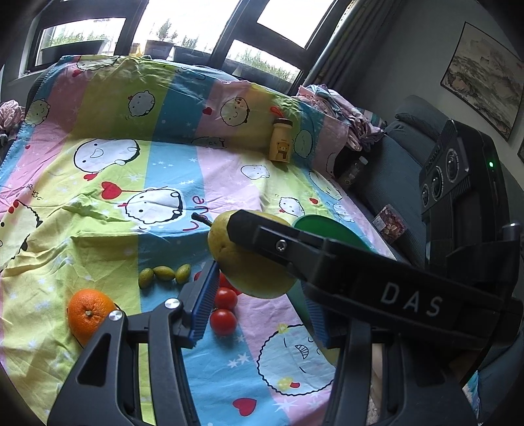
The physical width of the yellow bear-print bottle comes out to six centimetres.
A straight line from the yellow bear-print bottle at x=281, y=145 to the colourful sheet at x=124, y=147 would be forty-three centimetres long.
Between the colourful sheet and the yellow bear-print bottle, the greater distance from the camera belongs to the yellow bear-print bottle.
